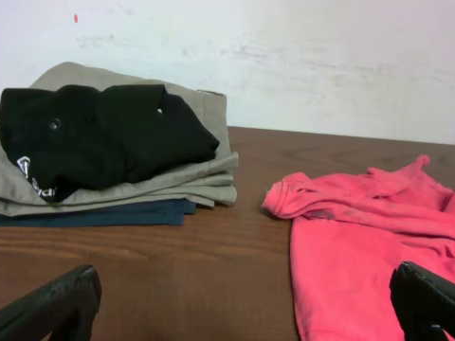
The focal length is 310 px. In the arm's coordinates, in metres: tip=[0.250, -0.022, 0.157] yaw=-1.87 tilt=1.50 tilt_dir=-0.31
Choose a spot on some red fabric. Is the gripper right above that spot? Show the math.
Red fabric: pixel (380, 218)
Where the gripper would land: below the image
Gap right in the image ≈ 0.195 m
Gap up in the image ≈ 0.244 m
Image right, in the arm's axes = (cos(yaw), sin(yaw)) = (cos(-1.87), sin(-1.87)) = (-0.295, -0.956)
Image up, in the arm's axes = (-sin(yaw), cos(yaw)) = (0.956, -0.295)
Move = gap right × image right + gap up × image up = 0.195 × (-0.295, -0.956) + 0.244 × (0.956, -0.295) = (0.176, -0.258) m
Goal = tip + move = (0.250, -0.022) + (0.176, -0.258) = (0.426, -0.280) m
Length of the move = √(0.176² + (-0.258)²) = 0.312 m
Lined up (within 0.02 m)? 0.312 ≥ 0.02, so no
